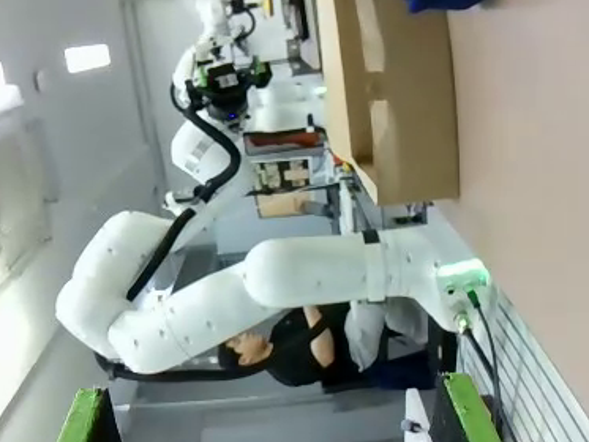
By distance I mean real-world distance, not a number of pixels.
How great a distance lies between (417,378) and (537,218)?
3166mm

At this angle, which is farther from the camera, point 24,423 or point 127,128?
point 127,128

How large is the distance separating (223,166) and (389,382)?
2.592 metres

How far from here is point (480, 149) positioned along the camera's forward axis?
481 millimetres

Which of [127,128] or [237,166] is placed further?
[127,128]

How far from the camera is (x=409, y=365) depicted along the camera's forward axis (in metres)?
3.332

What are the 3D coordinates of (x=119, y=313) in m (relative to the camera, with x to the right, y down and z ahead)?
(-0.310, 0.163, 0.976)

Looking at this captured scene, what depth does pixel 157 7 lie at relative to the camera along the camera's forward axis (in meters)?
5.361

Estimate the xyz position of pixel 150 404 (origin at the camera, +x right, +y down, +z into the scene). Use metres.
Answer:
(-1.215, 1.575, 4.629)

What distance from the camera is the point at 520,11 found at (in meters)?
0.346

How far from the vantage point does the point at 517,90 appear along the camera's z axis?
1.245 ft

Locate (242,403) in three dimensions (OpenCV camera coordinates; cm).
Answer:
(-42.2, 152.8, 463.3)

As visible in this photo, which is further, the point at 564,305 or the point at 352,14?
the point at 352,14

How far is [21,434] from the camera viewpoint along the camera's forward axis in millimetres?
2723

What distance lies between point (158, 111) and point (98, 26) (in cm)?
139.2

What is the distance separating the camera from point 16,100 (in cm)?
299.7

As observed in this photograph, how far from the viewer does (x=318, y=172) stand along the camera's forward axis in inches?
127.14

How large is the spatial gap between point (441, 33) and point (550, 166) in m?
0.216

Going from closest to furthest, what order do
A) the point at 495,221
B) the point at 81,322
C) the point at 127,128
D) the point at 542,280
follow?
the point at 542,280
the point at 495,221
the point at 81,322
the point at 127,128

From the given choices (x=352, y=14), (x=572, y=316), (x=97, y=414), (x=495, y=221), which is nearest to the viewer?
(x=97, y=414)

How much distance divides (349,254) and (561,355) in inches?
21.78

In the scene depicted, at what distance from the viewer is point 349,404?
4576 millimetres

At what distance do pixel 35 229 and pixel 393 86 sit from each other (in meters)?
3.077
